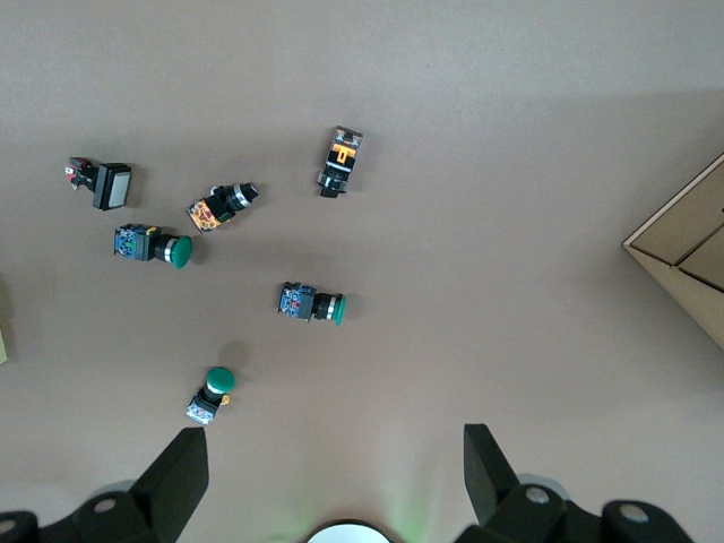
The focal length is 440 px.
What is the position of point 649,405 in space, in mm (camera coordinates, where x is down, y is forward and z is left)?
(189, 618, -406)

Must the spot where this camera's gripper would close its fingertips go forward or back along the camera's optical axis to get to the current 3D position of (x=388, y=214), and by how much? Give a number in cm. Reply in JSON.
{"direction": "forward", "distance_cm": 35.3}

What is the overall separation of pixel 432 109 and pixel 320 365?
35.0 centimetres

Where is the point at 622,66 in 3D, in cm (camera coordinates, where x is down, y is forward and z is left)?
(-22.1, 46.2, -27.5)

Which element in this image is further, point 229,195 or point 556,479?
point 556,479

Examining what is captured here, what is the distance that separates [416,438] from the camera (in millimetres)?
633

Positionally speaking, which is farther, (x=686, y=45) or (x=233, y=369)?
(x=233, y=369)

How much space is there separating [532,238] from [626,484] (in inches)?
17.44

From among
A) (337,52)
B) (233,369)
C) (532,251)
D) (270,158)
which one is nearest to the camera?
(337,52)

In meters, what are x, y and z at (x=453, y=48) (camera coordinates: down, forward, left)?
(-0.236, 0.455, -0.092)

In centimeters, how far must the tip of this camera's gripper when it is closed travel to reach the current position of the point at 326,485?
56.6

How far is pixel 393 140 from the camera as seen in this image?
0.487 m

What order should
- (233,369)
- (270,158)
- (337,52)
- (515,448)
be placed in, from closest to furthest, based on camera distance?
(337,52) → (270,158) → (233,369) → (515,448)

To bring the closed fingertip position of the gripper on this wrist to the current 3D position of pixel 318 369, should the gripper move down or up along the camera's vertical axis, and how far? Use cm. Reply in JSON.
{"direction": "down", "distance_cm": 7.0}

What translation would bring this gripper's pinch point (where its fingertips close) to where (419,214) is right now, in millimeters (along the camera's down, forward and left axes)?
(-129, 353, -75)

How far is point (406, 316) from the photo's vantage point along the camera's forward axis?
1.849 feet

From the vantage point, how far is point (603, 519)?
9.9cm

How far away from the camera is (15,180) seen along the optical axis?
49.6 cm

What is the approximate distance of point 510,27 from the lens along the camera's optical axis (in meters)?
0.449

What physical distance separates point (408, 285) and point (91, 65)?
42.6cm

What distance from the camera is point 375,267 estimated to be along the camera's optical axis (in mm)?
540

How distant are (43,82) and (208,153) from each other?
18.2cm

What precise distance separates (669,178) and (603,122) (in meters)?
0.107

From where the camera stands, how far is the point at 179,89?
0.465 m

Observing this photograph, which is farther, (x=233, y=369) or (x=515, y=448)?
(x=515, y=448)

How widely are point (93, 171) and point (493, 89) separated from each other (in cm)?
44.6

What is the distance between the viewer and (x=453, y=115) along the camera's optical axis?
47.8cm
